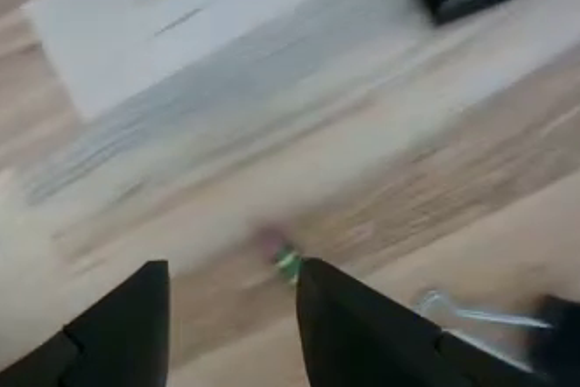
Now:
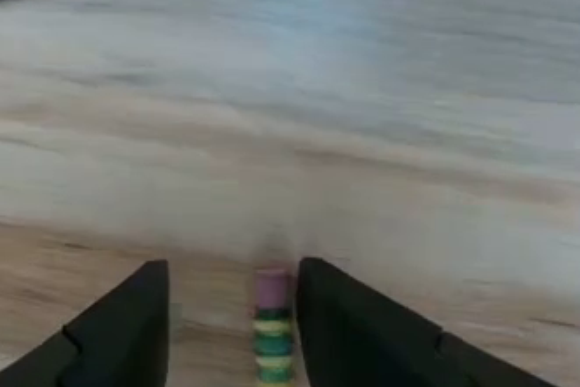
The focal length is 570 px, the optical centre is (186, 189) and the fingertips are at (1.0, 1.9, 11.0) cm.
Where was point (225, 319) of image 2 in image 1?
[258, 277]
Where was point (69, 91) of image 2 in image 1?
[104, 221]
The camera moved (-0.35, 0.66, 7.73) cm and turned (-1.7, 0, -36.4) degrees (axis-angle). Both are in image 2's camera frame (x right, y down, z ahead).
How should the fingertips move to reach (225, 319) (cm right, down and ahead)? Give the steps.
Match in image 1: (258, 277)
Lens distortion: small
Without the rotation = (258, 277) rotated by (1.7, 0, 36.4) degrees = (197, 286)
Shift in y = 286 - 319 = -33 px
Pixels from centre = 286 - 189 = 97 px
Depth = (focal length * move down - pixels from centre * move ahead) / shift = (570 * 0.66 - 97 * 7.73) / (-33) = (376.2 - 749.81) / (-33) = -373.61 / (-33) = 11.3 cm
Right of the camera = (x - centre x) * depth / focal length = (225 - 186) * 11.3 / 570 = 0.8 cm
Down from the camera = (y - centre y) * depth / focal length = (319 - 189) * 11.3 / 570 = 2.6 cm
From the fingertips = (right, down, depth) - fingertips = (0.8, 2.6, 11.3) - (1.0, 1.9, 11.0) = (-0.2, 0.7, 0.3) cm
Between the fingers? yes
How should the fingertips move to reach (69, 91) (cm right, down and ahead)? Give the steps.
Match in image 1: (104, 221)
Lens distortion: small
Without the rotation = (104, 221) rotated by (1.7, 0, 36.4) degrees = (106, 150)
Shift in y = 150 - 91 = 59 px
Pixels from centre = 150 - 189 = -39 px
Depth = (focal length * move down - pixels from centre * move ahead) / shift = (570 * 0.66 - (-39) * 7.73) / 59 = (376.2 - (-301.47)) / 59 = 677.67 / 59 = 11.5 cm
Right of the camera = (x - centre x) * depth / focal length = (69 - 186) * 11.5 / 570 = -2.4 cm
Down from the camera = (y - centre y) * depth / focal length = (91 - 189) * 11.5 / 570 = -2.0 cm
From the fingertips = (right, down, depth) - fingertips = (-2.4, -2.0, 11.5) - (1.0, 1.9, 11.0) = (-3.4, -3.9, 0.5) cm
Between the fingers? no
